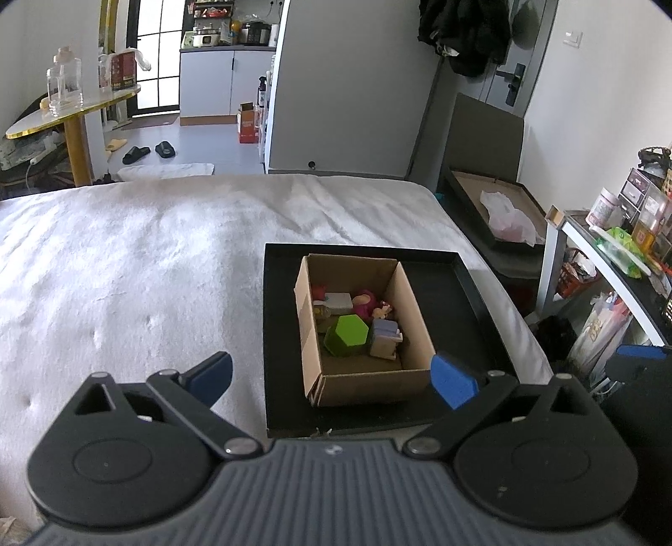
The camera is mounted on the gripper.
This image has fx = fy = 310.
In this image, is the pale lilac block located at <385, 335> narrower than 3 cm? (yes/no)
No.
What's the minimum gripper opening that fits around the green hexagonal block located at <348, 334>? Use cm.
It's about 6.8 cm across.
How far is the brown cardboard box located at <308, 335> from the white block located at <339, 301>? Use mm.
roughly 129 mm
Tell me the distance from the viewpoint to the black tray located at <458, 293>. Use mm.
The black tray located at <458, 293> sits about 627 mm away.
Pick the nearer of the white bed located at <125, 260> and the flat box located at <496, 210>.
Closer: the white bed
